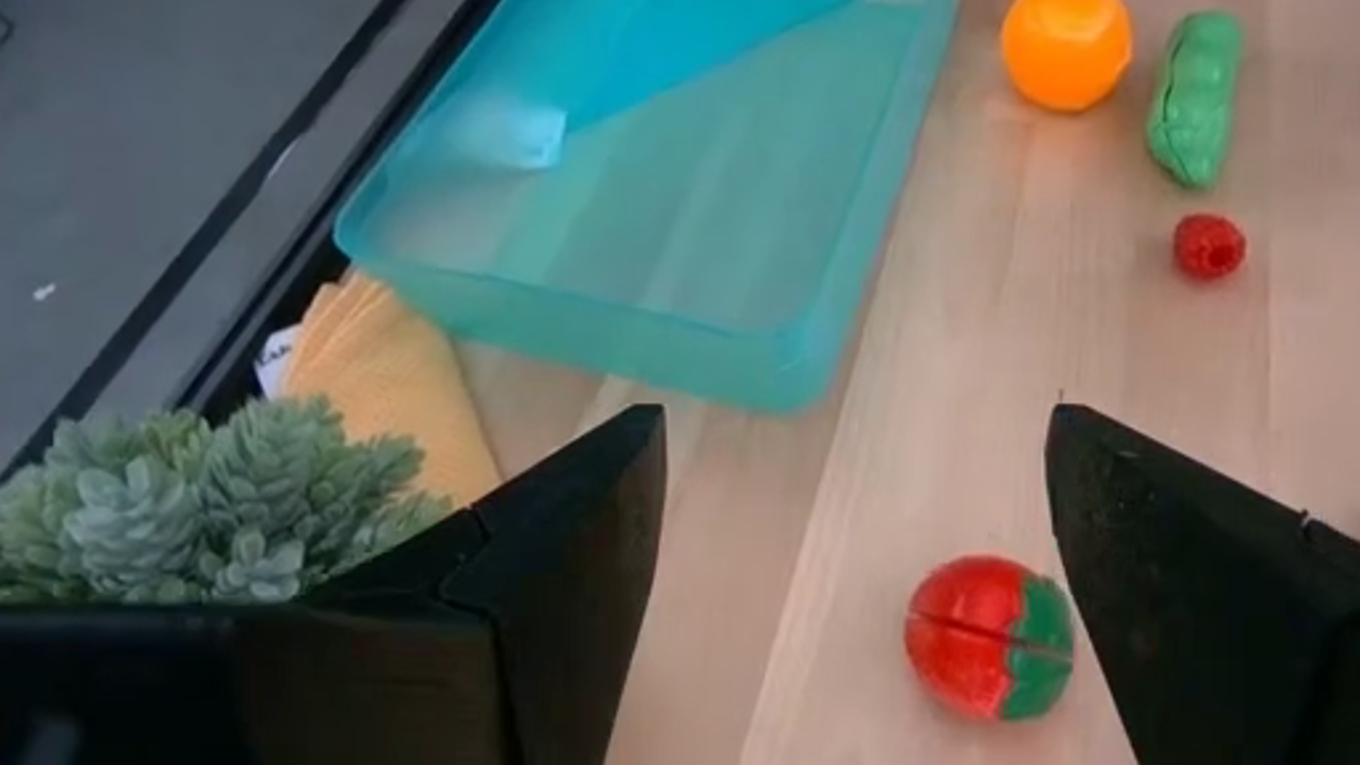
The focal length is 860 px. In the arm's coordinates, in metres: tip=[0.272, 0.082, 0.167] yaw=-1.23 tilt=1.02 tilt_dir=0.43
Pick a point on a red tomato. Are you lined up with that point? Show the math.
Red tomato: pixel (992, 638)
Where the gripper would land, going straight down: (916, 739)
Gap right in the picture ≈ 0.023 m
Gap up in the picture ≈ 0.016 m
Picture right, in the arm's axes = (cos(yaw), sin(yaw)) = (cos(-1.23), sin(-1.23)) = (0.334, -0.942)
Picture up, in the arm's axes = (-sin(yaw), cos(yaw)) = (0.942, 0.334)
Move = gap right * picture right + gap up * picture up = 0.023 * (0.334, -0.942) + 0.016 * (0.942, 0.334) = (0.023, -0.016) m
New position = tip + move = (0.272, 0.082) + (0.023, -0.016) = (0.295, 0.066) m
Distance to move = sqrt(0.023^2 + (-0.016)^2) = 0.028 m
Lined up (within 0.02 m)? 0.028 >= 0.02, so no
